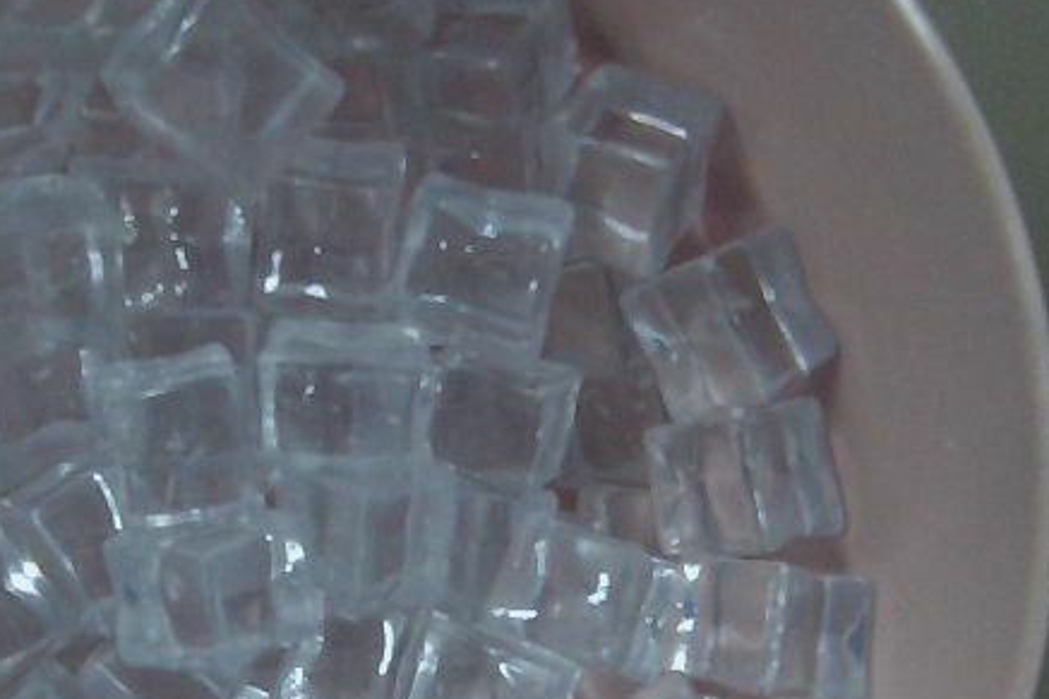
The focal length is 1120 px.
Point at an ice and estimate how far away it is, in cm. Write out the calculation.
Pixel: (742, 481)
Opposite edges: (655, 499), (834, 466)
Size in the image = sqrt((834 - 655)^2 + (499 - 466)^2) = 182 px
True size: about 3.0 cm
Distance = focal length * true size / size in the image = 1120 * 3.0 / 182 = 18.5 cm
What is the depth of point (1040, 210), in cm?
24.9
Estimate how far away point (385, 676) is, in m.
0.188
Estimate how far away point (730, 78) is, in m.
0.183
